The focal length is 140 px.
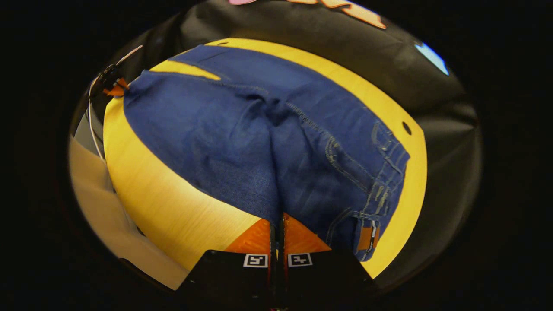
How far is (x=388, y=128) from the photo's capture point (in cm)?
24.1

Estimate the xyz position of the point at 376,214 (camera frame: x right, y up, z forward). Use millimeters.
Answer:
(175, -112, 178)

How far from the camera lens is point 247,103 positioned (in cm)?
21.2

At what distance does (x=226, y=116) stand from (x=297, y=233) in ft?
0.66

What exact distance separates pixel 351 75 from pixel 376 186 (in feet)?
1.30

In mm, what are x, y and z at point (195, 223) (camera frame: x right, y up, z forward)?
(-118, -107, 153)

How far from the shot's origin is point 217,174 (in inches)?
6.87

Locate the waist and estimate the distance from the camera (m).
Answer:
(380,182), 0.193 m

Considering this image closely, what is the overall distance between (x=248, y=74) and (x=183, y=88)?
151 mm

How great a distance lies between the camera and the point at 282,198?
0.577 feet

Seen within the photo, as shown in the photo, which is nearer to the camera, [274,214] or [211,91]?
[274,214]

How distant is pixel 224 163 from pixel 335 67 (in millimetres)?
468

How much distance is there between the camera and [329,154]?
198 millimetres

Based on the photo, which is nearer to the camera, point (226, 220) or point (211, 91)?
point (226, 220)

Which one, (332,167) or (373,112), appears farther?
(373,112)

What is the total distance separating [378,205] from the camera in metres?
0.18

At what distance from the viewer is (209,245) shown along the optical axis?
0.15 m

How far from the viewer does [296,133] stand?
0.675 feet
